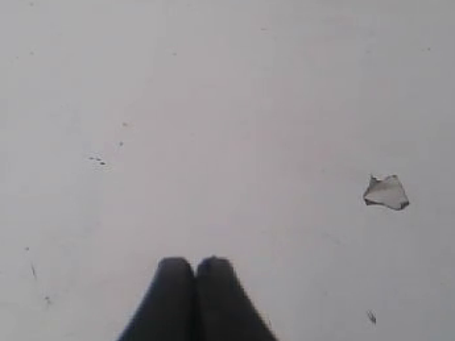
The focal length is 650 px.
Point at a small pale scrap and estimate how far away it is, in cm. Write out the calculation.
Pixel: (385, 191)
Edges: (364, 192), (405, 192)
Apparent size = 405 − 364 = 41 px
Actual size ≈ 1.9 cm
Distance = focal length × actual size / apparent size = 650 × 1.9 / 41 = 30.1 cm
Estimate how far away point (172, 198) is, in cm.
30.9
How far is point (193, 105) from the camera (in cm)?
35.9
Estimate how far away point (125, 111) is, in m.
0.356
